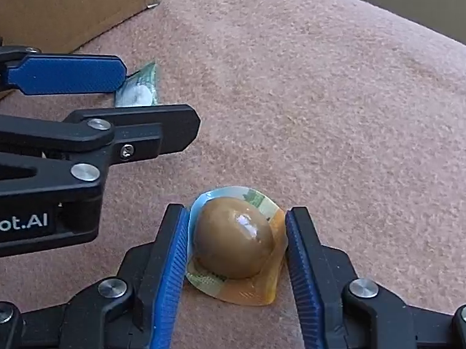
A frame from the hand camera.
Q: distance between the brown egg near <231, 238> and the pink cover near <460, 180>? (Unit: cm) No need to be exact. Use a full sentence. The brown egg near <231, 238> and the pink cover near <460, 180> sit about 9 cm from each other.
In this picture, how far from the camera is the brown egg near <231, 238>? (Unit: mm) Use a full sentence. Measured from the camera, the brown egg near <231, 238> is 115 mm away.
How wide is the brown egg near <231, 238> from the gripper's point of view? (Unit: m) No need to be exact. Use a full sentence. The width of the brown egg near <231, 238> is 0.03 m.
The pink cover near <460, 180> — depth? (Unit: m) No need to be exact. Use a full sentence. Along the camera's viewing axis, the pink cover near <460, 180> is 0.13 m out.
